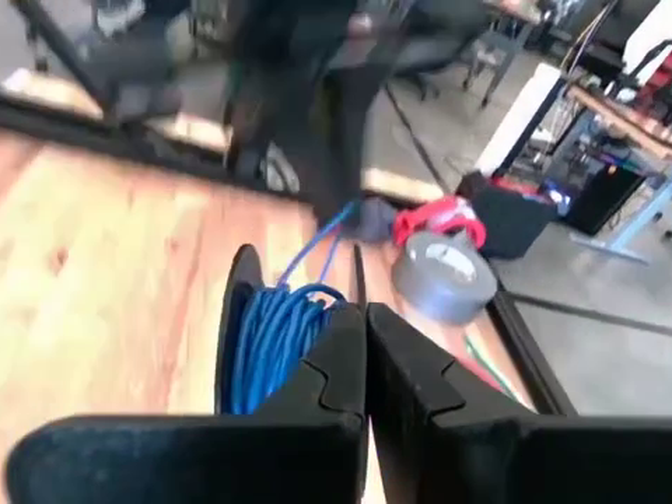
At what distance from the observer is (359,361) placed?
74 mm

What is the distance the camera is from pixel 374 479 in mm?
395

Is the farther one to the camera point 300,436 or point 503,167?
point 503,167

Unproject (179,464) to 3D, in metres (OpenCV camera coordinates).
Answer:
(-0.012, 0.016, 0.034)

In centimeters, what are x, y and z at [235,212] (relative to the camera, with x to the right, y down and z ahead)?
(-13.8, -5.5, 61.6)

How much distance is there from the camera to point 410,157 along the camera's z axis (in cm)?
317.8

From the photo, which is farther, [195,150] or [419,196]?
[419,196]

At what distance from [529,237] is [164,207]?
7.524ft

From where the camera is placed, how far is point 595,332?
231.0cm

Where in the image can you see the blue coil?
(272, 343)

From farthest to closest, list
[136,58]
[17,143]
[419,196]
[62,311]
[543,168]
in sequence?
[543,168] → [419,196] → [17,143] → [62,311] → [136,58]

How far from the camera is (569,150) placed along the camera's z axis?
10.768 ft

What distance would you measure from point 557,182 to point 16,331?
356.9 centimetres

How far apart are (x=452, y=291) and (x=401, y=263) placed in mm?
81

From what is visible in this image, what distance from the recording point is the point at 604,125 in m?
3.19

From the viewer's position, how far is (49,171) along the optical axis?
0.54 metres

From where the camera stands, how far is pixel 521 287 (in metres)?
2.40

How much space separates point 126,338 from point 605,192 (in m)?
3.39
